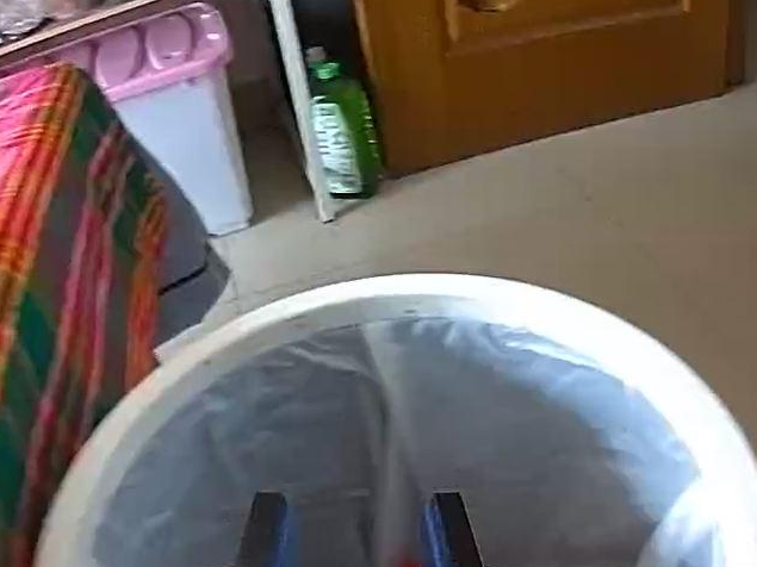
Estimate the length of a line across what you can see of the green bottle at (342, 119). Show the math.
Physical span: about 23.0 cm
Edge pixels: (329, 59), (359, 196)
Apparent span = sqrt((359 - 329)^2 + (196 - 59)^2) = 140 px
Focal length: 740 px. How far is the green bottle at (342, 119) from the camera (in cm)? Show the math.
Depth = focal length * physical span / apparent span = 740 * 23.0 / 140 = 121.6 cm
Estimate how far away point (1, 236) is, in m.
0.32
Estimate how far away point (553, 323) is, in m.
0.28
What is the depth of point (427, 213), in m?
1.17
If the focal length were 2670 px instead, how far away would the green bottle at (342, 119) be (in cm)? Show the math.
Depth = focal length * physical span / apparent span = 2670 * 23.0 / 140 = 438.6 cm
